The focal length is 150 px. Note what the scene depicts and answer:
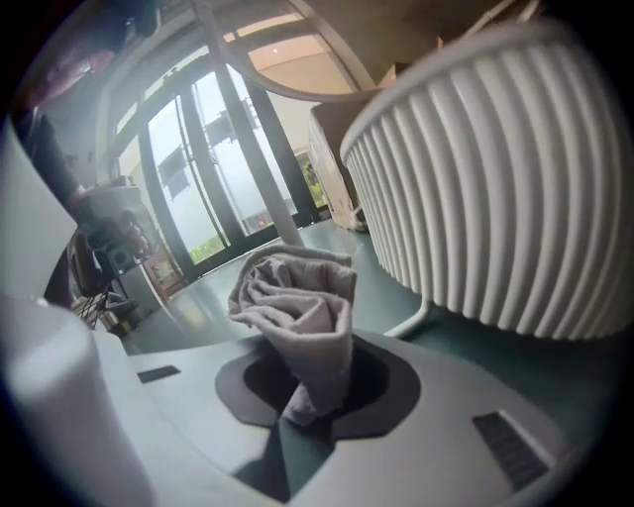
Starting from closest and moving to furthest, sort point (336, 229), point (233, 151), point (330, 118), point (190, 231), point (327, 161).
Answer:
point (330, 118) < point (327, 161) < point (336, 229) < point (233, 151) < point (190, 231)

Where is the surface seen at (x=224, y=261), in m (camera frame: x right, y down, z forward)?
(-1.083, 0.094, 1.515)

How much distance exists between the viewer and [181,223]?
4.459ft

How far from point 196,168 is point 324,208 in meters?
1.433

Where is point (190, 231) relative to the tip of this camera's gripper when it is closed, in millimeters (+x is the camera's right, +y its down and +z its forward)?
(-1483, -309, 1287)

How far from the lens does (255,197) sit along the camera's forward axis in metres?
1.373

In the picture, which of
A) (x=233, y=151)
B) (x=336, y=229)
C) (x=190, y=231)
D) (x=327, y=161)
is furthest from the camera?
(x=190, y=231)

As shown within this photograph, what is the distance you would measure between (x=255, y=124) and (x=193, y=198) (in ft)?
3.333

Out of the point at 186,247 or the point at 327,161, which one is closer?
the point at 327,161

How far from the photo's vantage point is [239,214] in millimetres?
1406

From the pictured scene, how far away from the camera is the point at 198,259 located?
1.492 m

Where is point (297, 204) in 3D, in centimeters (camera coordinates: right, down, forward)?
(-22.3, -46.9, 138.5)

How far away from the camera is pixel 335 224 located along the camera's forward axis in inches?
36.58

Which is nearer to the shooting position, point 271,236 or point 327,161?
point 327,161

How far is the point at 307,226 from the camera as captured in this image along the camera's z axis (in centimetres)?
144.1

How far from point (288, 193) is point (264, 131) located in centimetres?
67.8

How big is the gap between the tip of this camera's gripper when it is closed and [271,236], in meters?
1.494

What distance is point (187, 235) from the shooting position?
140.4 centimetres

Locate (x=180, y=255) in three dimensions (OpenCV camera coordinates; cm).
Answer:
(-168.9, 2.9, 142.3)

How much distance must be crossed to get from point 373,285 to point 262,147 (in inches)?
63.83

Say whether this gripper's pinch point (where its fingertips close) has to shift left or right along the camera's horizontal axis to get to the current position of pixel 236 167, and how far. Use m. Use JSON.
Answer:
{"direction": "left", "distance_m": 0.839}

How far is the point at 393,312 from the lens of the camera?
0.583 ft

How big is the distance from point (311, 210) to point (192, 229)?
54.01 inches

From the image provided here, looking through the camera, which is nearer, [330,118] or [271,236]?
[330,118]

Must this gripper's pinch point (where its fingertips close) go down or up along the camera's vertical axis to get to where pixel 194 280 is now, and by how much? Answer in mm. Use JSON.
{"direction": "down", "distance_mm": 285}

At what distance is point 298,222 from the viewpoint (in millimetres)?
1432

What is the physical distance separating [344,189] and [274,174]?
1135 mm
